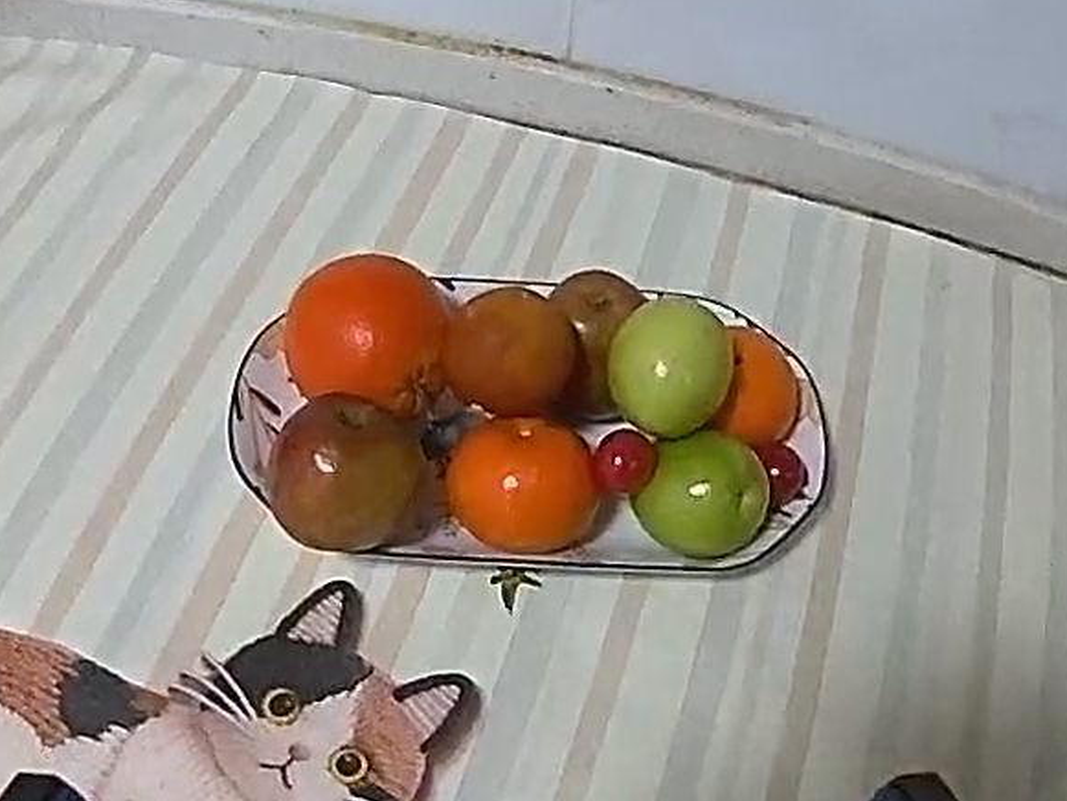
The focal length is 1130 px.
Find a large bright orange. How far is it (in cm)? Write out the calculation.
Location: (518, 484)
Edges: (445, 485), (595, 485)
Span in the image = 595 − 445 = 150 px
Actual span ≈ 6.2 cm
Depth = focal length × actual span ÷ span in the image = 1130 × 6.2 ÷ 150 = 46.7 cm
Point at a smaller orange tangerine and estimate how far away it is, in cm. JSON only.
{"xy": [763, 384], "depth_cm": 48.8}
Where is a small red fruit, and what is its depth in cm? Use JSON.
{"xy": [621, 460], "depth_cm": 45.4}
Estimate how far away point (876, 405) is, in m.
0.554
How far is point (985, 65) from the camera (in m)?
0.535
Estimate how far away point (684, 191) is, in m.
0.632
